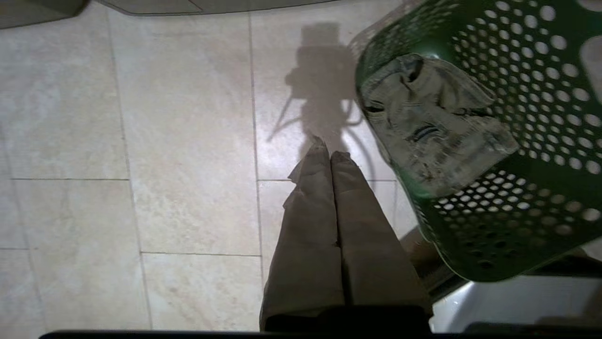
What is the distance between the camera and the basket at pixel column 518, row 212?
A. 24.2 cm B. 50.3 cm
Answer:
B
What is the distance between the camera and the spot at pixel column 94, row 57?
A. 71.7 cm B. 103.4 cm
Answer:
A
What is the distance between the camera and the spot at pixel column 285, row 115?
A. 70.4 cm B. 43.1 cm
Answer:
A
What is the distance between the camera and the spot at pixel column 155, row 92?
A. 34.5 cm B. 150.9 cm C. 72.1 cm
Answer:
C
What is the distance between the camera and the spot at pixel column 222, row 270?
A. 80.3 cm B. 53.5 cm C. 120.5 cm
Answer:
A
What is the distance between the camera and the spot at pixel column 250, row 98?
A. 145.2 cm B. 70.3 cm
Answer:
B
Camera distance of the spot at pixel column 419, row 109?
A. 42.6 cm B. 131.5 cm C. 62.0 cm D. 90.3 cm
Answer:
C
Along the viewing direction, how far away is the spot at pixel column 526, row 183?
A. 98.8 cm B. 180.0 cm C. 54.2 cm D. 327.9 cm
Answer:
C
